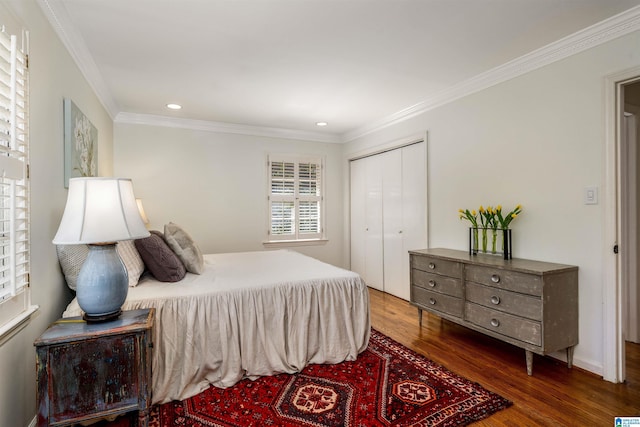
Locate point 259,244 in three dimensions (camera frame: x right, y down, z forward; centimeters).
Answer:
(-90, 46, 483)

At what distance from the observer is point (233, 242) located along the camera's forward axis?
15.4 ft

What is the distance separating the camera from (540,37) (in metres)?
2.38

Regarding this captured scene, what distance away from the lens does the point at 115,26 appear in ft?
7.20

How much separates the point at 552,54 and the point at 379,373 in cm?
275

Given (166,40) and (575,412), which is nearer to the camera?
(575,412)

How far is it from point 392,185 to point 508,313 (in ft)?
7.56

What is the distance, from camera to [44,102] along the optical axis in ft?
5.92

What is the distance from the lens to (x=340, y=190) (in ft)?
17.8

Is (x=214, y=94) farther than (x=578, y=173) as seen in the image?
Yes

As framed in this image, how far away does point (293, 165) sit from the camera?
5070mm

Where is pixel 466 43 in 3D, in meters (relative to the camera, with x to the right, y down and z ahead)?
(1.10, -1.28, 2.45)

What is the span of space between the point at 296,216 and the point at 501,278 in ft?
10.4

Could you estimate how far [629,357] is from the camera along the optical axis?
256 cm

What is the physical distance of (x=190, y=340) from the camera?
6.85 ft

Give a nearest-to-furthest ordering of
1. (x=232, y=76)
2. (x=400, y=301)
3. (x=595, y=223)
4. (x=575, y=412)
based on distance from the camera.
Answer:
(x=575, y=412)
(x=595, y=223)
(x=232, y=76)
(x=400, y=301)

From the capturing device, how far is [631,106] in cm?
294

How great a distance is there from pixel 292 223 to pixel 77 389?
12.2 feet

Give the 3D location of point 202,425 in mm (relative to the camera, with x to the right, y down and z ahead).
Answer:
(-643, 1160, 1785)

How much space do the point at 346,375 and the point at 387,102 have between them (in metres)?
2.90

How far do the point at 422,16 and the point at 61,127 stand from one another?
241cm

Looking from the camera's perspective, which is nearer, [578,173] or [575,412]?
[575,412]

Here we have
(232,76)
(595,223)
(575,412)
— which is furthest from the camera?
(232,76)
